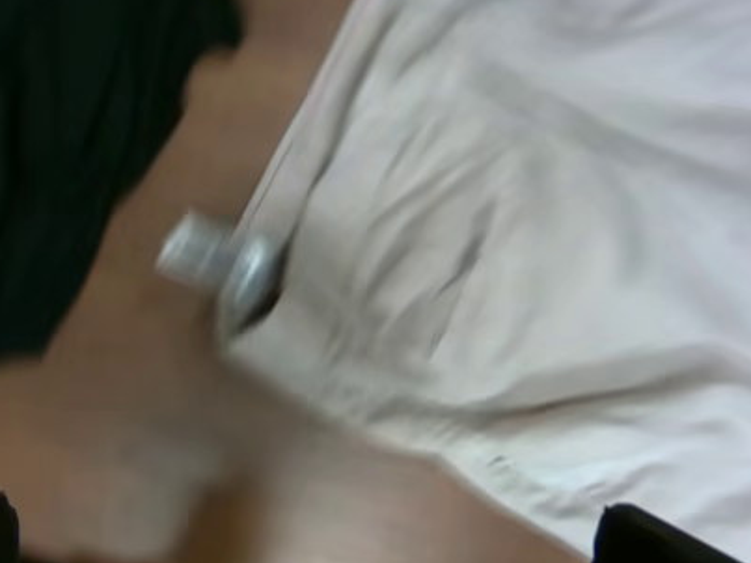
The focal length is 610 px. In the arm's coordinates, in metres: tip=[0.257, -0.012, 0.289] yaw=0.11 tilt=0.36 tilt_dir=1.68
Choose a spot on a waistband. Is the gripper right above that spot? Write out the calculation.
Waistband: at (312, 159)
Going straight down, the gripper lands at: (308, 322)
Gap right in the picture ≈ 0.001 m
Gap up in the picture ≈ 0.102 m
Picture right, in the arm's axes = (cos(yaw), sin(yaw)) = (cos(0.11), sin(0.11)) = (0.994, 0.110)
Picture up, in the arm's axes = (-sin(yaw), cos(yaw)) = (-0.110, 0.994)
Move = gap right * picture right + gap up * picture up = 0.001 * (0.994, 0.110) + 0.102 * (-0.110, 0.994) = (-0.010, 0.101) m
Goal = tip + move = (0.257, -0.012) + (-0.010, 0.101) = (0.247, 0.089) m
Length of the move = sqrt((-0.010)^2 + 0.101^2) = 0.101 m
Lined up (within 0.02 m)? 0.101 >= 0.02, so no
